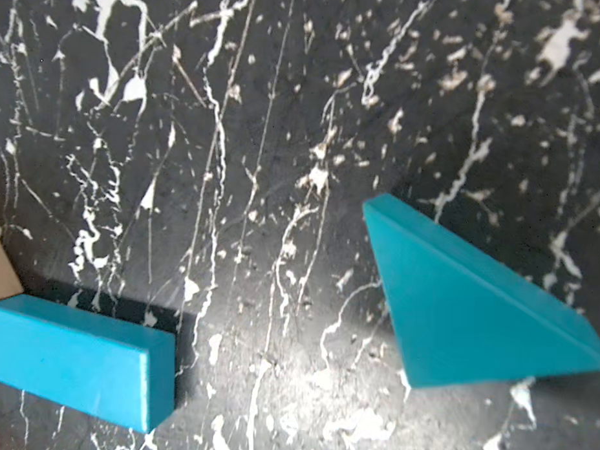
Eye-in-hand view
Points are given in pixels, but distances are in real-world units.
[request] Distance between the point at (200, 136) and the point at (236, 28) please
Roughly is fine.
[reply] 32 mm
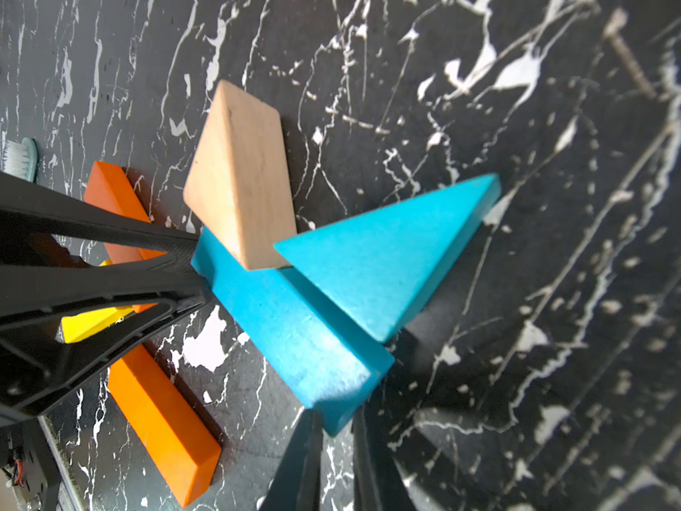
[request] Distance between the point at (656, 435) and the point at (608, 378) please
Roughly is fine.
[reply] 13 mm
